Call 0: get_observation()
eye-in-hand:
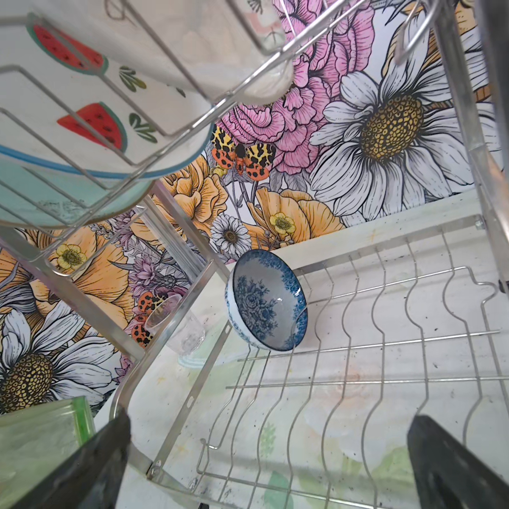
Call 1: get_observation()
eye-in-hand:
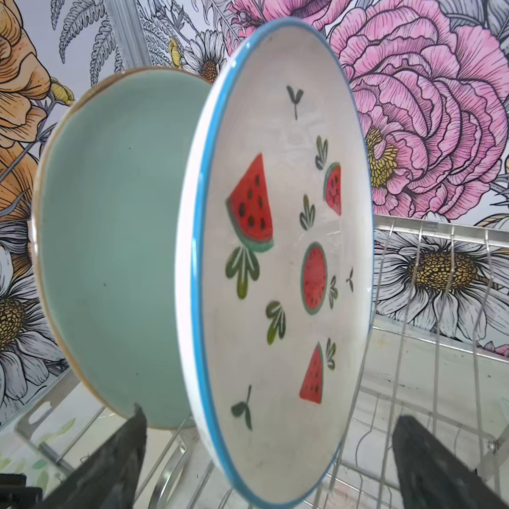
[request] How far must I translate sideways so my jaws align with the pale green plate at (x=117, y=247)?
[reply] left by 3in
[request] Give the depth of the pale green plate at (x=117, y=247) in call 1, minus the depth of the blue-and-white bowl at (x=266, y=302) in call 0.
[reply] -10in
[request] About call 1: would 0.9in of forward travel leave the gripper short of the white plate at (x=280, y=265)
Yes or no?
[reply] yes
